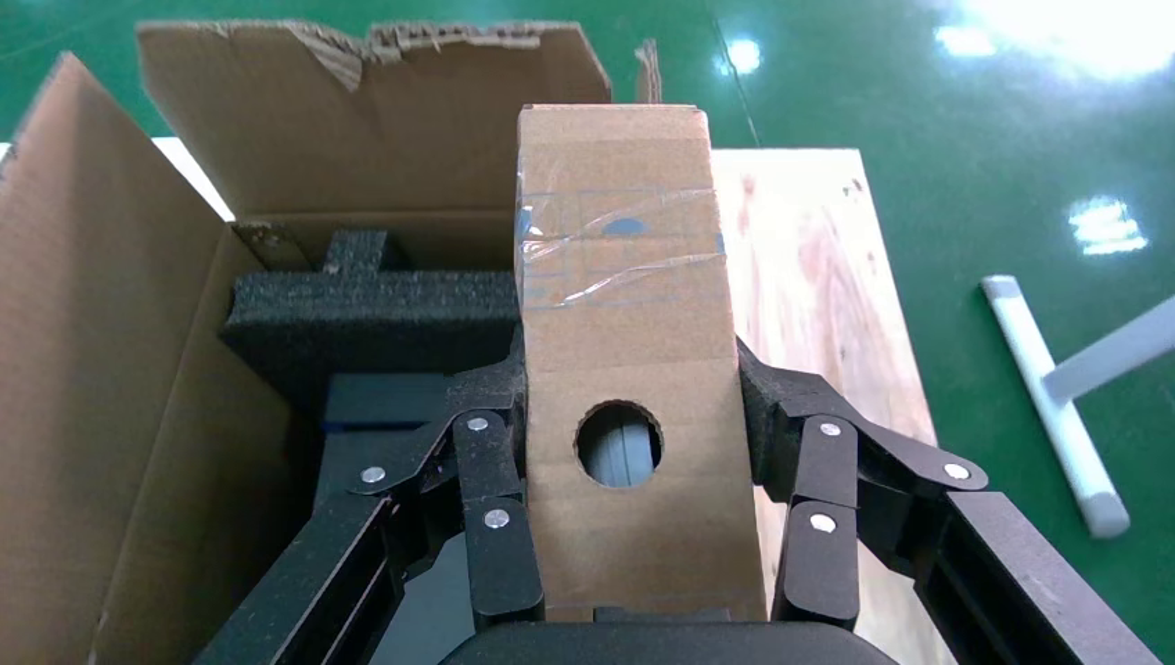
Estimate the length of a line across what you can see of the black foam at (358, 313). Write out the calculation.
Actual span: about 19.6 cm
Endpoints: (236, 351), (500, 271)
Span in pixels = sqrt((500 - 236)^2 + (351 - 271)^2) = 276 px
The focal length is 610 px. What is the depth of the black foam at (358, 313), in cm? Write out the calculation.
Depth = focal length * actual span / span in pixels = 610 * 19.6 / 276 = 43.3 cm
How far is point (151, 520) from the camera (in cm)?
34.8
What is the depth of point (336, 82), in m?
0.346
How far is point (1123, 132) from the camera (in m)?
1.645
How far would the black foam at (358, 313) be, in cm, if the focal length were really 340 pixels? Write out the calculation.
Depth = focal length * actual span / span in pixels = 340 * 19.6 / 276 = 24.1 cm
